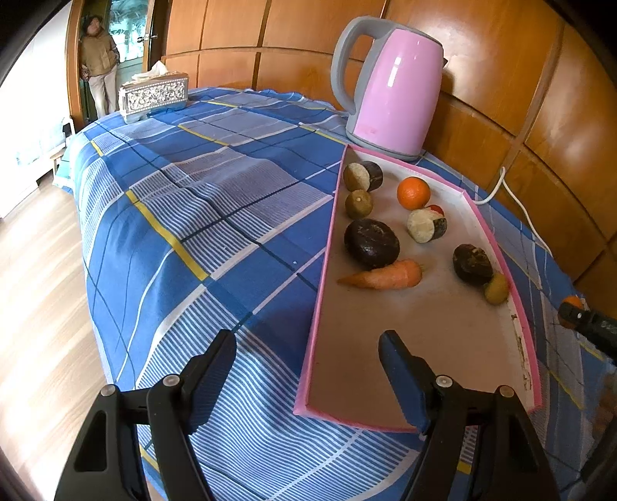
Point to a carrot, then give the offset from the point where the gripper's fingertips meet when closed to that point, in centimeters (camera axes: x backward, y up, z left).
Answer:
(386, 276), offset (-3.0, 2.9, -5.6)

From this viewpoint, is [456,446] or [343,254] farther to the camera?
[343,254]

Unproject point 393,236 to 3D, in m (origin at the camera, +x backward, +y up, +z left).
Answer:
(-0.176, 0.025, -0.068)

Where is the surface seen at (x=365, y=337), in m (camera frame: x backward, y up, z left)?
(-0.143, -0.044, -0.037)

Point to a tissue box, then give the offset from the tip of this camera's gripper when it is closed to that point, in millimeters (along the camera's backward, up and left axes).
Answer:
(152,96), offset (-218, 429, 353)

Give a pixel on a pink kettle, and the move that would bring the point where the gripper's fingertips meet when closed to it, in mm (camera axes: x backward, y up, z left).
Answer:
(393,89), offset (-140, 312, -135)

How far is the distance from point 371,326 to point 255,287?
0.080 metres

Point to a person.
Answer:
(98, 62)

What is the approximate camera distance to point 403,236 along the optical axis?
21.7 centimetres

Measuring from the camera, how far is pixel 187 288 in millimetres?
144

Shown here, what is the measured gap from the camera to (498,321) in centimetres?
17.1

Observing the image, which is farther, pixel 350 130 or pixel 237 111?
pixel 237 111

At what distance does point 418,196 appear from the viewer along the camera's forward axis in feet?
0.749

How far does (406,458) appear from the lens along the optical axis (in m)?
0.099

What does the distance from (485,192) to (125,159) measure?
67.7 centimetres

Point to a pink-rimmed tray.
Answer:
(326, 279)

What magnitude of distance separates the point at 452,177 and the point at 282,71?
57.8 cm

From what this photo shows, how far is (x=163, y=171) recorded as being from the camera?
22.4 centimetres

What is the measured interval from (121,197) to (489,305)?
401mm

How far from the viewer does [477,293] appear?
188 mm

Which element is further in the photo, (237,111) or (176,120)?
(237,111)

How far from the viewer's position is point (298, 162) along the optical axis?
0.280 m
